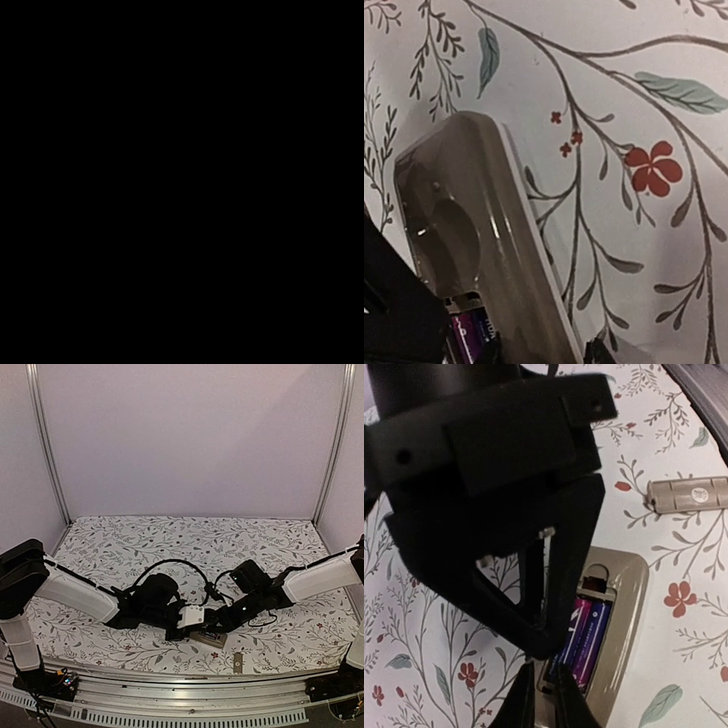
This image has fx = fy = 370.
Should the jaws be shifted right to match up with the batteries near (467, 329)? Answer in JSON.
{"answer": false}

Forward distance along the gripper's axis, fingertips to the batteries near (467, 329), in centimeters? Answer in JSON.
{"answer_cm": 0.9}

